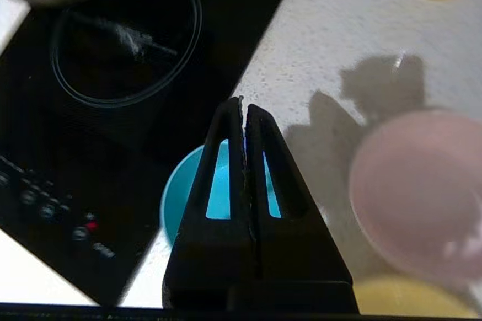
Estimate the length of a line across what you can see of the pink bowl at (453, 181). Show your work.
Actual size: about 12.7 cm
Endpoints: (420, 278), (474, 120)
Apparent size = sqrt((474 - 420)^2 + (278 - 120)^2) = 167 px
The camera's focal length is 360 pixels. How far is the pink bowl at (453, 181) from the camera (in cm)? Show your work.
Depth = focal length * actual size / apparent size = 360 * 12.7 / 167 = 27.4 cm
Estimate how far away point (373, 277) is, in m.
0.282
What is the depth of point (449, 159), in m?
0.281
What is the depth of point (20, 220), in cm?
37.1
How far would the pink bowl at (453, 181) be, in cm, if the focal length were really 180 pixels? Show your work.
Depth = focal length * actual size / apparent size = 180 * 12.7 / 167 = 13.7 cm
